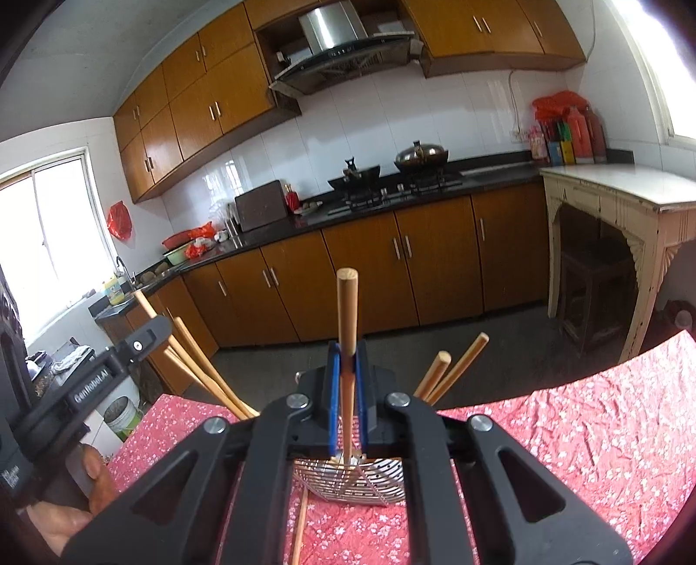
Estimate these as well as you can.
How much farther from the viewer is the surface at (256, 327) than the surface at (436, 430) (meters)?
The surface at (256, 327) is farther from the camera than the surface at (436, 430) by 1.69 m.
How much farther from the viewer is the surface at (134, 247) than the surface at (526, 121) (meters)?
The surface at (134, 247) is farther from the camera than the surface at (526, 121) by 0.50 m.
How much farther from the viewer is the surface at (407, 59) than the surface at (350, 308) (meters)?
The surface at (407, 59) is farther from the camera than the surface at (350, 308) by 1.11 m.
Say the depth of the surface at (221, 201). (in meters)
Measured from the camera, the surface at (221, 201) is 1.97 m away.
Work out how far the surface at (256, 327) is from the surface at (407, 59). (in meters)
A string stretched from the surface at (256, 327) to the surface at (407, 59) would measure 2.06 m.
